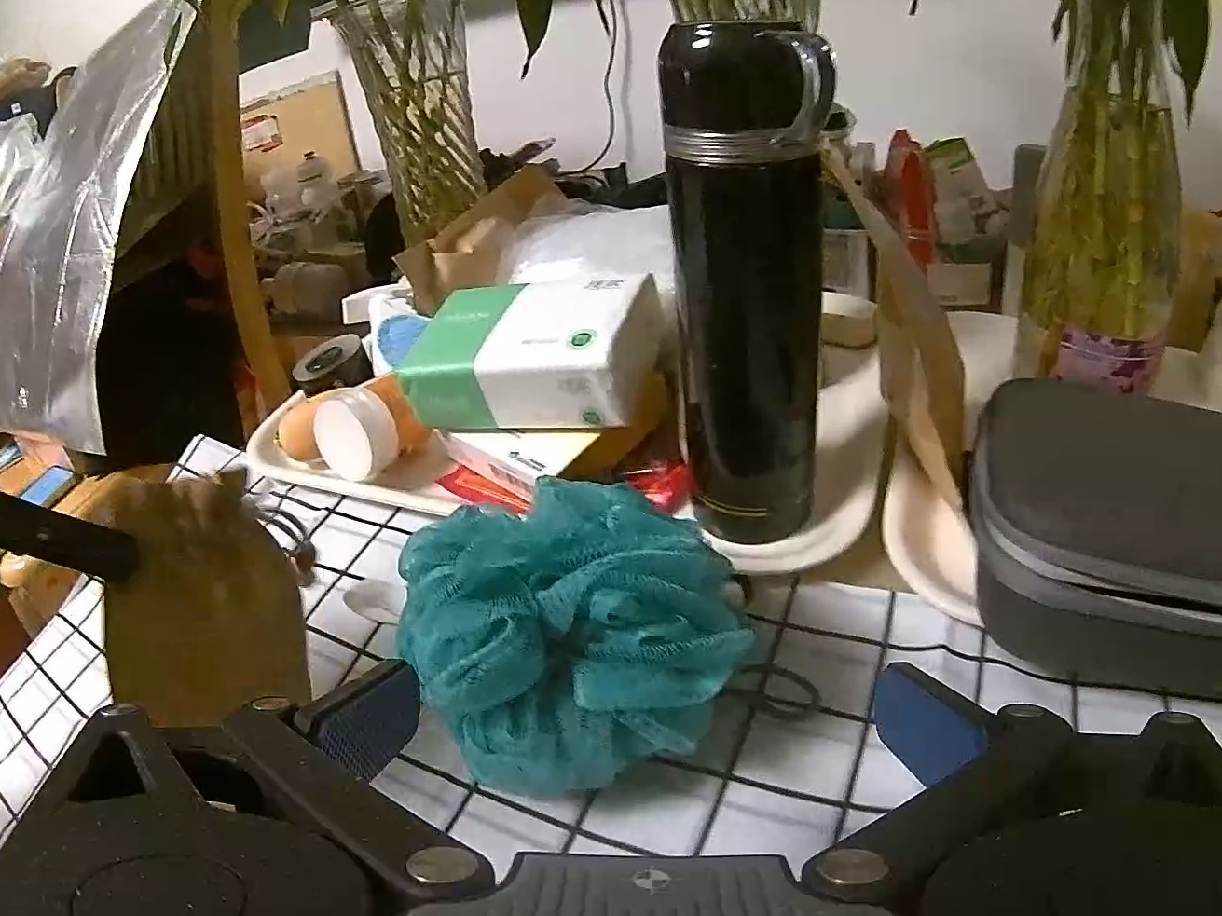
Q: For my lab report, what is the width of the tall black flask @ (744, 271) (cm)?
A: 5.9 cm
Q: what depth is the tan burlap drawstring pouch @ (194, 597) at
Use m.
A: 0.222 m
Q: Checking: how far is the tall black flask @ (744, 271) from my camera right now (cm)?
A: 26.1 cm
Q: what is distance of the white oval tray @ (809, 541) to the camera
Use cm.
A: 32.9 cm
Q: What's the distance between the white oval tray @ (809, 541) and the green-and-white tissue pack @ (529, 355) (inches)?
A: 6.5 in
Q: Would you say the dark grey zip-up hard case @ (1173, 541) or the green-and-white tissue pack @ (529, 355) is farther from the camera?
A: The green-and-white tissue pack
